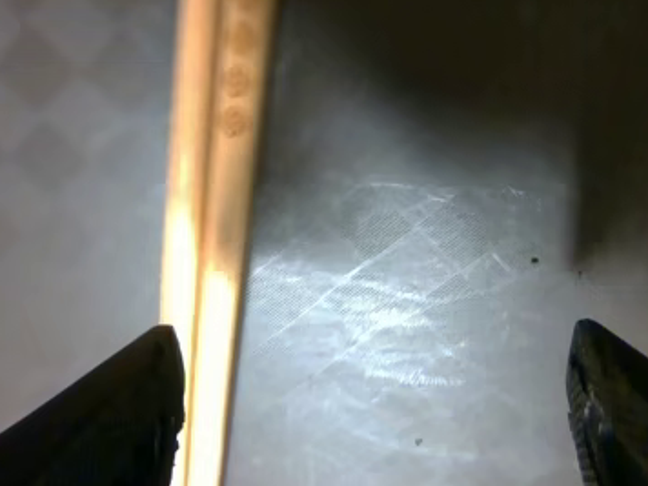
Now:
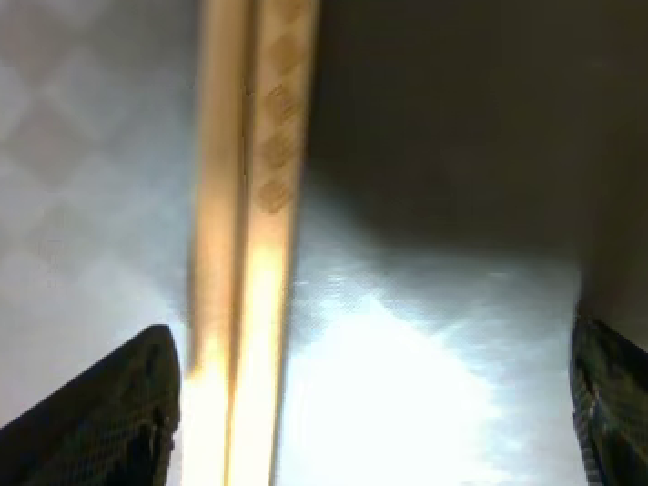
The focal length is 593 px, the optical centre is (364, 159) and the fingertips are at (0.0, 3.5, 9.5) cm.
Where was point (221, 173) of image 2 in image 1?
[192, 97]
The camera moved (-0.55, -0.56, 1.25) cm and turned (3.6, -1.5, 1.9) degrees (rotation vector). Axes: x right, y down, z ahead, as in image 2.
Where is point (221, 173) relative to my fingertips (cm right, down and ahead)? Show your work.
In image 1: (192, 97)
Lens distortion: small
Corrected for the turn = (192, 97) rotated by (-3.6, 1.5, -1.9) degrees = (208, 140)
Shift in y = 140 - 173 = -33 px
Pixels from centre = 140 - 159 = -19 px
Depth = (focal length × move down - pixels from centre × move ahead) / shift = (593 × (-0.56) - (-19) × 1.25) / (-33) = (-332.08 - (-23.75)) / (-33) = -308.33 / (-33) = 9.3 cm
Right of the camera = (x - centre x) × depth / focal length = (221 - 364) × 9.3 / 593 = -2.2 cm
Down from the camera = (y - centre y) × depth / focal length = (173 - 159) × 9.3 / 593 = 0.2 cm
From the fingertips = (right, down, depth) - fingertips = (-2.2, 0.2, 9.3) - (0.0, 3.5, 9.5) = (-2.2, -3.3, -0.2) cm
Would the fingertips close on that exact spot? no
